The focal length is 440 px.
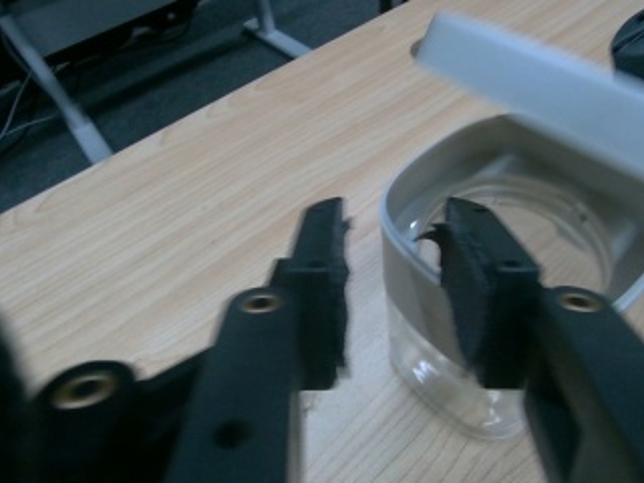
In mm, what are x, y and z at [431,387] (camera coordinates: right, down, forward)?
(50, 66, 194)

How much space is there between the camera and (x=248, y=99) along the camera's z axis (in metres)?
0.362

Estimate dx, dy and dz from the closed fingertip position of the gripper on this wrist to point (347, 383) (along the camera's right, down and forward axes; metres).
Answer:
(-0.009, 0.065, 0.095)

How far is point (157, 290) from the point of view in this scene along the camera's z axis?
25.6 cm

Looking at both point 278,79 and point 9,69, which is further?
point 9,69

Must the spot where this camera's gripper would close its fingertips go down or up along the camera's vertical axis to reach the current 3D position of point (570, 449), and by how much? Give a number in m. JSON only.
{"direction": "down", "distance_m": 0.029}

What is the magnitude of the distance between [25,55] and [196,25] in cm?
77.4

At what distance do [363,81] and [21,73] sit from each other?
5.867ft

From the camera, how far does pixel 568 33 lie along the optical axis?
14.08 inches

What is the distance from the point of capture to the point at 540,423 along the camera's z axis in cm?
6.8

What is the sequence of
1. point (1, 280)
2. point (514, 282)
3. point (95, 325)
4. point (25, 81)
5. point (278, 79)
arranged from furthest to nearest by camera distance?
point (25, 81) > point (278, 79) > point (1, 280) > point (95, 325) > point (514, 282)

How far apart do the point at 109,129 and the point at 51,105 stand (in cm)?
28.3

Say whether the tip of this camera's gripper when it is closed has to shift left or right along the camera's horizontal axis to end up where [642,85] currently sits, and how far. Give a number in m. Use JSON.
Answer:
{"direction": "right", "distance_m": 0.076}

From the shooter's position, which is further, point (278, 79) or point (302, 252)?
point (278, 79)

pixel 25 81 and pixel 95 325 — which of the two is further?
pixel 25 81

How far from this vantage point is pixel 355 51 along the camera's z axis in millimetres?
386

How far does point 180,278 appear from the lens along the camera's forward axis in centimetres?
25.9

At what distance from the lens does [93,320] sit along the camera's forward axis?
250mm

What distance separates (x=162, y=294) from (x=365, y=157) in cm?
15.4

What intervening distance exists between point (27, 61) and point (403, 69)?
1362 millimetres

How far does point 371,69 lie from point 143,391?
34.9cm

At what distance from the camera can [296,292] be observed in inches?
3.16

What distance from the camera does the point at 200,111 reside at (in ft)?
1.182

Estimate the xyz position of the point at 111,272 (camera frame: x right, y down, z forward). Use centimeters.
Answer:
(-12.3, 1.8, 27.0)

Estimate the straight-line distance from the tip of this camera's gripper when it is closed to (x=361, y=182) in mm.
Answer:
180

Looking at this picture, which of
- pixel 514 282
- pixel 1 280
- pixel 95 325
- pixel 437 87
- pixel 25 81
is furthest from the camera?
pixel 25 81

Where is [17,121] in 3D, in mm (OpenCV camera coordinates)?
(-1029, -407, 1583)
